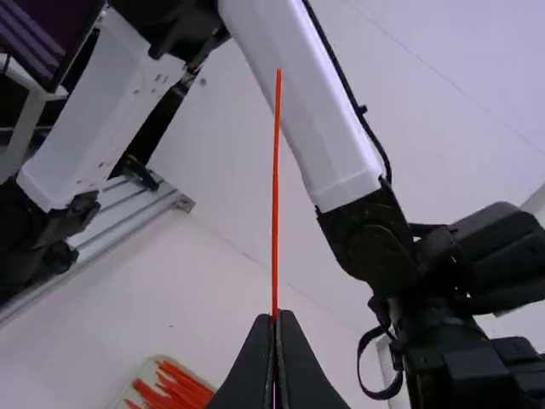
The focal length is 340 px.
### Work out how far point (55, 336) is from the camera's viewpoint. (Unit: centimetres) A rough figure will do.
42 centimetres

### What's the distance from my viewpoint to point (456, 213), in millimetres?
775 millimetres

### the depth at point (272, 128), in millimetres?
769 millimetres

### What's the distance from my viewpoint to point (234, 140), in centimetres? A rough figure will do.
79 centimetres

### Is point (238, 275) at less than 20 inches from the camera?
no

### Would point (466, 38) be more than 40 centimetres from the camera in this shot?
yes

